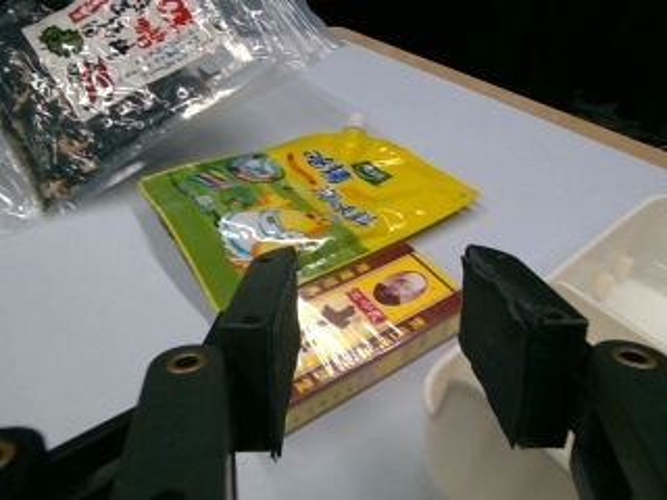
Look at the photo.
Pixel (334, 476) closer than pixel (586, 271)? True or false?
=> true
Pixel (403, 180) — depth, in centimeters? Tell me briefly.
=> Somewhere near 34.5 centimeters.
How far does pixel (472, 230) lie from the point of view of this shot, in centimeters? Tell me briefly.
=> Pixel (472, 230) sits about 31.9 centimeters away.
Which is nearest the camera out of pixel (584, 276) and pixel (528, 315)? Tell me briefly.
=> It's pixel (528, 315).
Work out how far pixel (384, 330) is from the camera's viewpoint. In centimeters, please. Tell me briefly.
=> Approximately 22.4 centimeters.
